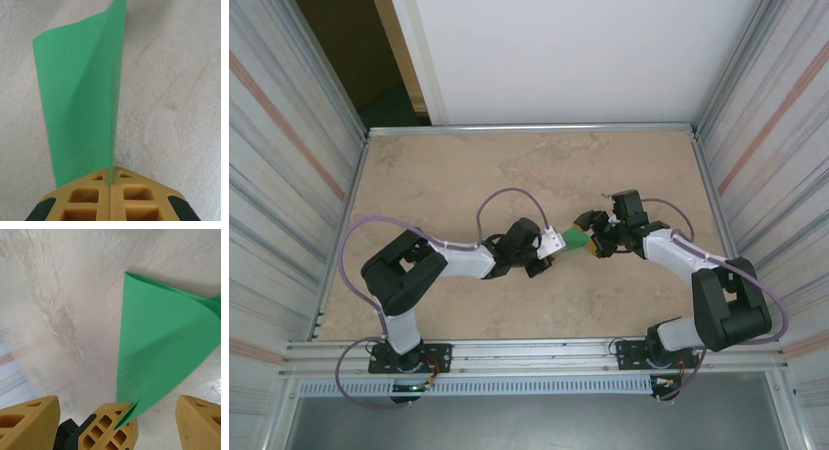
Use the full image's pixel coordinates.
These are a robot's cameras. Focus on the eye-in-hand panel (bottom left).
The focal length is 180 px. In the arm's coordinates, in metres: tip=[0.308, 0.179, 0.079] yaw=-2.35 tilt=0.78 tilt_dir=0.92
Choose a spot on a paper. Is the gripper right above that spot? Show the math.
Paper: at (164, 340)
Going straight down, the gripper lands at: (181, 350)
Error right in the image ≈ -0.016 m
Error up in the image ≈ 0.003 m
Image right, in the arm's axes = (cos(yaw), sin(yaw)) = (cos(-2.35), sin(-2.35)) = (-0.703, -0.711)
Image up, in the arm's axes = (-sin(yaw), cos(yaw)) = (0.711, -0.703)
Move = error right · image right + error up · image up = -0.016 · (-0.703, -0.711) + 0.003 · (0.711, -0.703) = (0.013, 0.009) m
Target = tip + move = (0.308, 0.179) + (0.013, 0.009) = (0.321, 0.188) m
Length of the move = √(0.013² + 0.009²) = 0.016 m
Lined up (within 0.02 m)? 0.016 < 0.02, so yes
